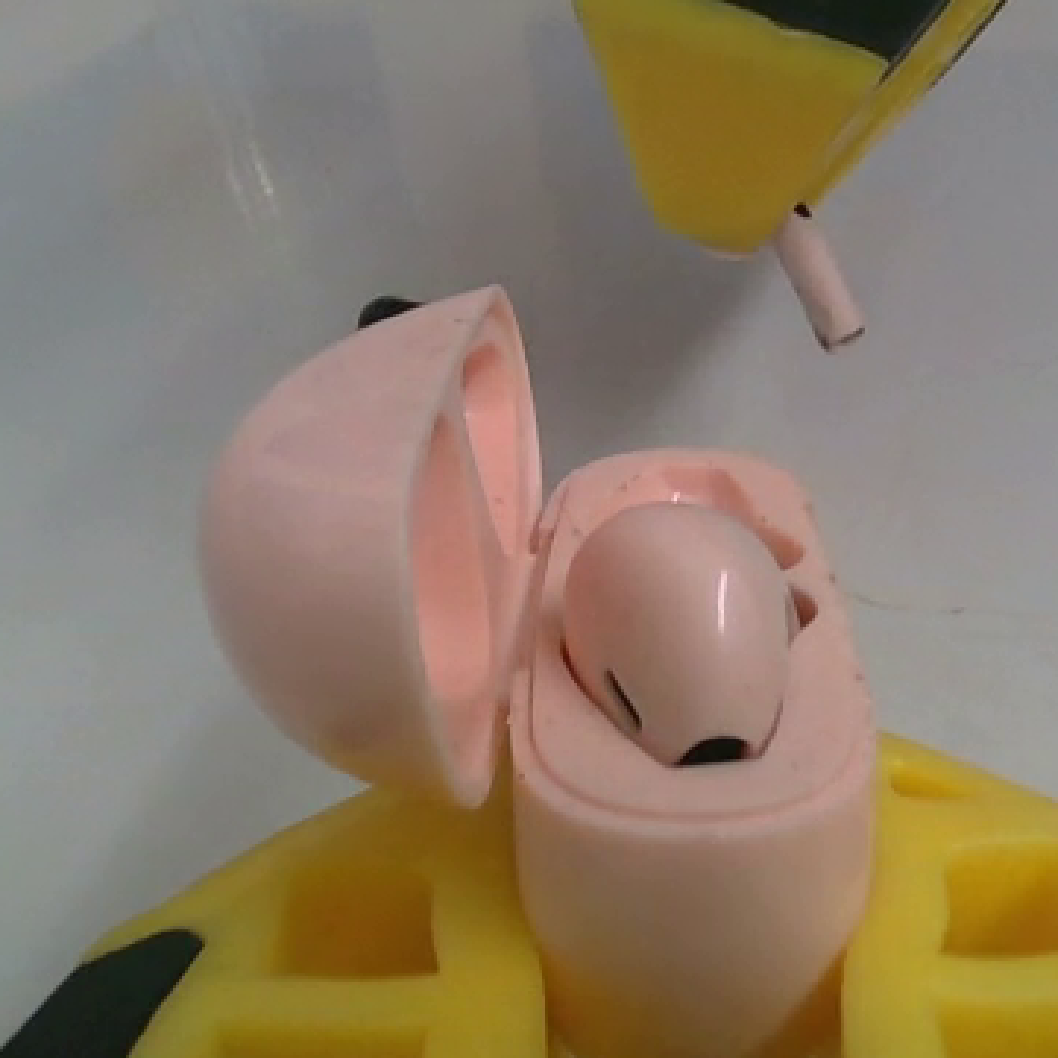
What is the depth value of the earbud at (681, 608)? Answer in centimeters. 6.0 centimeters
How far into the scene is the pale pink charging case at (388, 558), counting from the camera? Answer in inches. 2.2 inches
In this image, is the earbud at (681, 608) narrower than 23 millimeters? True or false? true
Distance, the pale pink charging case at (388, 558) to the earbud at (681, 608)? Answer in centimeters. 1.5 centimeters
